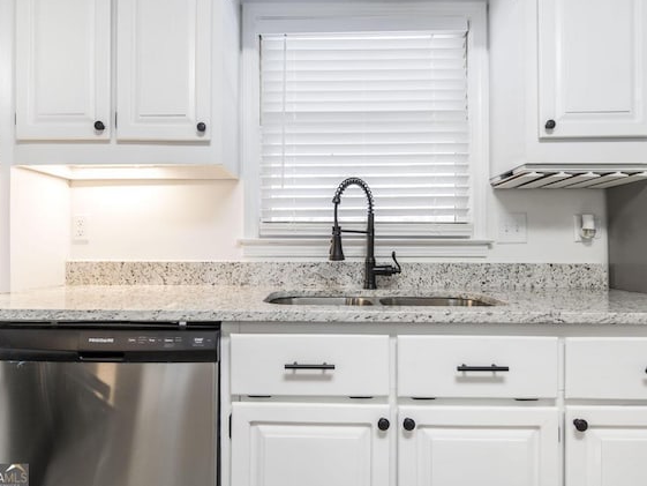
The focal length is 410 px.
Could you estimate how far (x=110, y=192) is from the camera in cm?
187

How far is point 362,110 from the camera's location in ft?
6.06

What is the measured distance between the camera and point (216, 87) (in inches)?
59.7

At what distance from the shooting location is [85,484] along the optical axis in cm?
119

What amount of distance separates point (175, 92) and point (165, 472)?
124 cm

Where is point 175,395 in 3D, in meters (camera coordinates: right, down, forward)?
(-0.42, 0.43, 1.19)

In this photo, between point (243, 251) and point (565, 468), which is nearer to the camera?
point (565, 468)

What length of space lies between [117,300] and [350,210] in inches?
38.8

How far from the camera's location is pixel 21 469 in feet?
3.94

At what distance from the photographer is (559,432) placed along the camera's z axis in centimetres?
116

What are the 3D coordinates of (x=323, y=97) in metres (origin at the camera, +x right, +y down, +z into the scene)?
(0.00, -0.65, 1.86)

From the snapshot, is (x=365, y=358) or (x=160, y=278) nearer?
(x=365, y=358)

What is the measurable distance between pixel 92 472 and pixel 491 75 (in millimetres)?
2041

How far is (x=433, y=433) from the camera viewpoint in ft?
3.83

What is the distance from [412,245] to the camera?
182cm

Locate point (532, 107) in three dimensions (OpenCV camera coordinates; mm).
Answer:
(733, -474, 1453)

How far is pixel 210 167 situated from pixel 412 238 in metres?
0.90

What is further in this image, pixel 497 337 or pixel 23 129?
pixel 23 129

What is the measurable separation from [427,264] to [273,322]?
85 cm

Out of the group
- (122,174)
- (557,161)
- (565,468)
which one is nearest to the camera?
(565,468)

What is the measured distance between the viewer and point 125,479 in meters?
1.19

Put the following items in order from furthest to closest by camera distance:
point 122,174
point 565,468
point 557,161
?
point 122,174
point 557,161
point 565,468

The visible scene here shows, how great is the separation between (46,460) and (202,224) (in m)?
1.00
